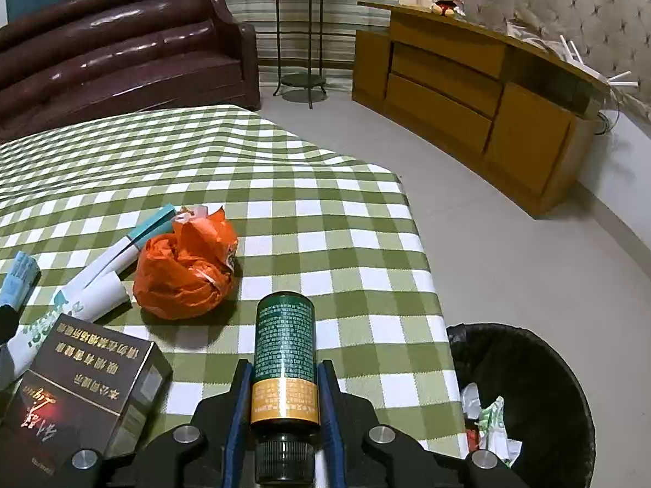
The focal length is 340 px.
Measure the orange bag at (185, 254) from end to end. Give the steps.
True size ≈ 4.3 cm
Edges: (178, 319), (191, 213)
Size in pixels = sqrt((191 - 178)^2 + (319 - 213)^2) = 107 px
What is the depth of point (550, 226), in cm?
108.1
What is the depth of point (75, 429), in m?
0.092
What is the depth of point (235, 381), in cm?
10.1
